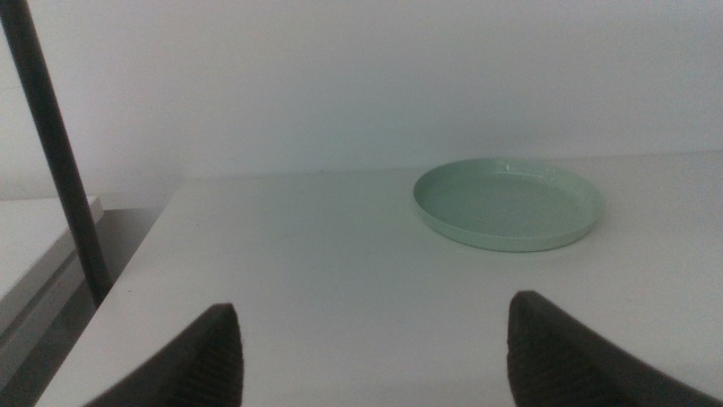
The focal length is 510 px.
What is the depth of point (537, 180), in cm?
59.5
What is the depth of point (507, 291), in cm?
41.8
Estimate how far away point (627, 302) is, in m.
0.398
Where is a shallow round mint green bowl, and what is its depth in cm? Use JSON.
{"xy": [508, 202], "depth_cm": 54.8}
